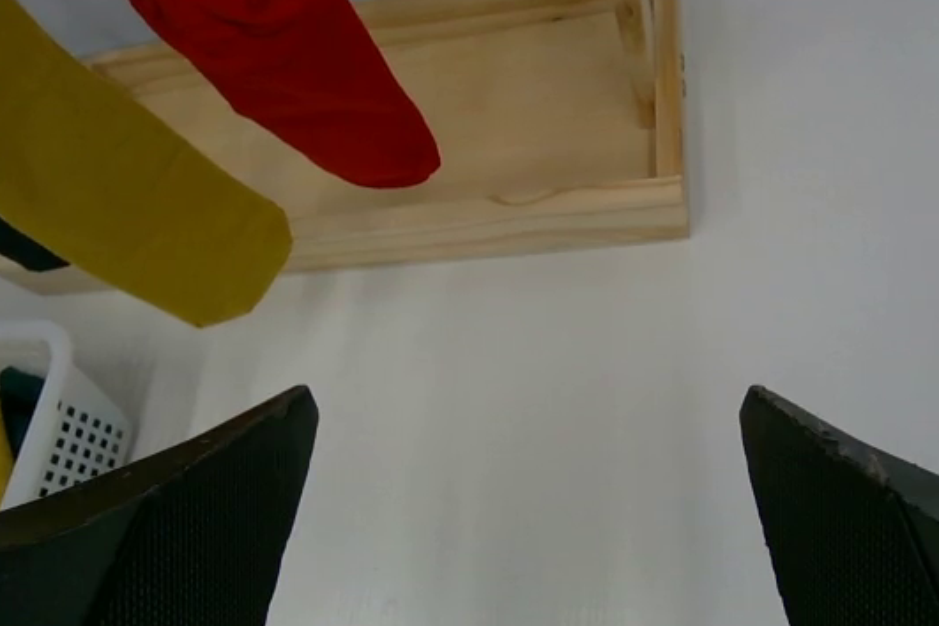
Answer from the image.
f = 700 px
Q: Report fingertip-to-mustard yellow sock near (80, 167) range. Give it in millimeters. A rough figure will do. Digits only.
A: 255
Q: do i go right to grab the basket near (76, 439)? Answer yes or no.
A: no
Q: the depth at the basket (millimeters)? A rough figure will do. Digits only.
A: 437
